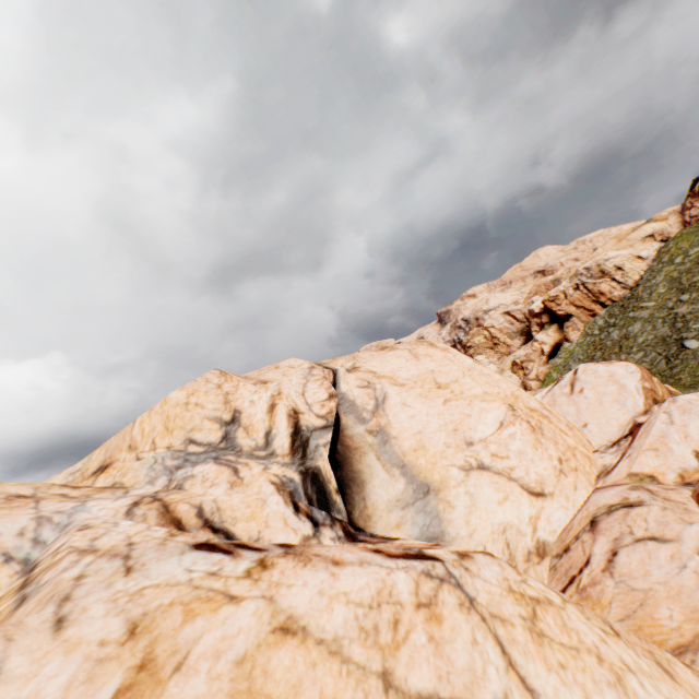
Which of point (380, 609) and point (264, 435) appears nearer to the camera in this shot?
point (380, 609)

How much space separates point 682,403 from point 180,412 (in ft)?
44.0

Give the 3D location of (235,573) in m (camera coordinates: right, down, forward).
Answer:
(-1.29, 2.53, 3.94)

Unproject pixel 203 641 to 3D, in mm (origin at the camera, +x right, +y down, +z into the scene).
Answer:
(-1248, 2501, 2992)

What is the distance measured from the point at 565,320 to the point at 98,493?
51.8 m

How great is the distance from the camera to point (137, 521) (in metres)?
5.34

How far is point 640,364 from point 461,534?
33691 mm

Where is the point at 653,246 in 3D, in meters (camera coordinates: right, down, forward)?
(37.04, -12.57, 42.56)

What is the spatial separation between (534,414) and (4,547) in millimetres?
13200

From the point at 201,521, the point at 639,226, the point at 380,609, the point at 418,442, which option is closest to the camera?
the point at 380,609

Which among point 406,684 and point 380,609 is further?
point 380,609

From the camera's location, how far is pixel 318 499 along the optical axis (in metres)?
7.48

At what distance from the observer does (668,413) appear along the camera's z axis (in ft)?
32.2

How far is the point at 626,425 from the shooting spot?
11.7 metres

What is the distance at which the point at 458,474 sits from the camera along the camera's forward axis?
9680 millimetres

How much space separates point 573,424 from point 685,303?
2948 centimetres

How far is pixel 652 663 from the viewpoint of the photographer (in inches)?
164

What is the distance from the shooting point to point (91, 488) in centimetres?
647

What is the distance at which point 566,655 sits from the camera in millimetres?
3832

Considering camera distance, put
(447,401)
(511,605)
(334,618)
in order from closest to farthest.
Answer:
(334,618), (511,605), (447,401)

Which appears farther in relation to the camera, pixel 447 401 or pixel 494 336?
pixel 494 336

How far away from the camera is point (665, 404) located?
10062 mm

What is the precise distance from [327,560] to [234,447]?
4.36m
